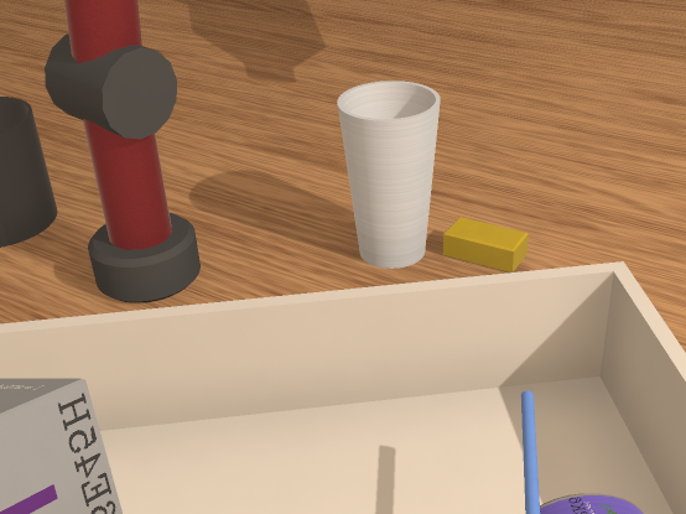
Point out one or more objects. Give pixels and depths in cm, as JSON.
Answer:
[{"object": "cup", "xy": [390, 167], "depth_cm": 59.1}, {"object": "block", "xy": [486, 244], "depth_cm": 62.6}]

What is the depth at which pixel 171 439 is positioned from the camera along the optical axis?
500 mm

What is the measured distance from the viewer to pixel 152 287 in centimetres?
61.0

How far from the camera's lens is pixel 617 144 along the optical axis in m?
0.789

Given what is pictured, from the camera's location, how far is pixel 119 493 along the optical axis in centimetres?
46.8

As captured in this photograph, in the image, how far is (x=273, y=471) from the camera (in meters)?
0.476

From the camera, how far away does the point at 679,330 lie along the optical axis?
564mm

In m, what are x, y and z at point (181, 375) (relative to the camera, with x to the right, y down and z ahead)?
(-0.087, 0.064, 0.495)

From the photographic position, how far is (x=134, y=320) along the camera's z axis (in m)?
0.473

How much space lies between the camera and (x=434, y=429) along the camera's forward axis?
49.6 centimetres

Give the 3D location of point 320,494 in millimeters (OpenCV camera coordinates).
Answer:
(-12, 120, 460)
